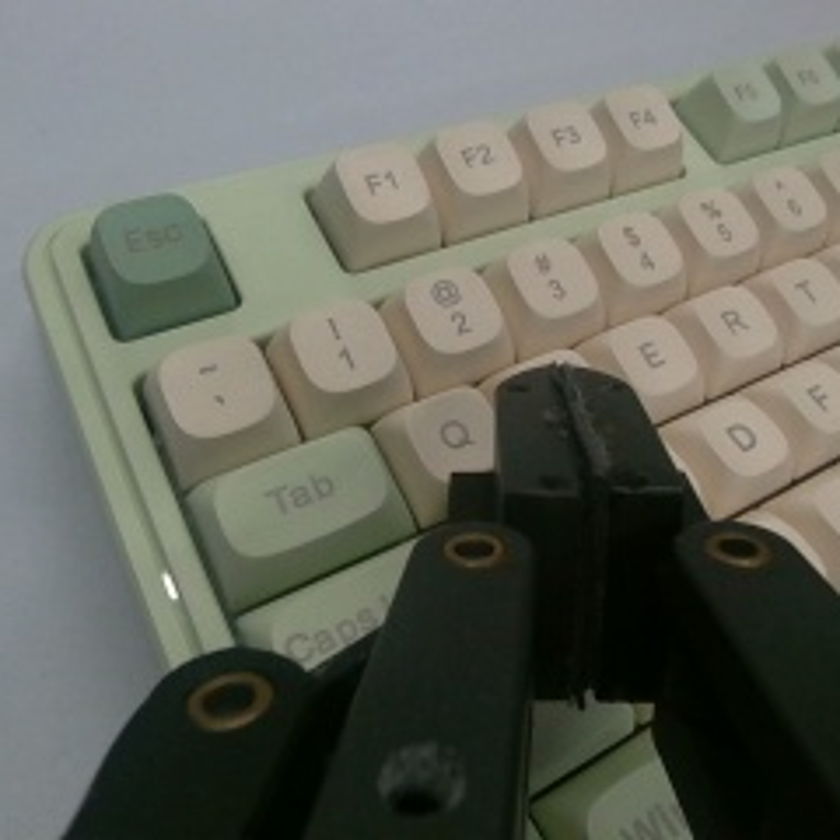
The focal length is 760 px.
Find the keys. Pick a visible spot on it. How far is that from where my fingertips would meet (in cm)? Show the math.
Where the fingertips would meet: pixel (548, 463), depth ≈ 11.2 cm
Keys: pixel (719, 351), depth ≈ 12.7 cm
Ahead = object depth - fingertip depth = 12.7 - 11.2 = 1.5 cm
Right of the fingertips ≈ 3.0 cm
Down from the fingertips ≈ -1.8 cm
Distance = sqrt(ahead^2 + right^2 + down^2) = sqrt(1.5^2 + 3.0^2 + (-1.8)^2) = 3.8 cm
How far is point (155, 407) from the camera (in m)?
0.10
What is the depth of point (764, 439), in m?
0.12
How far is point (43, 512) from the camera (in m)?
0.13
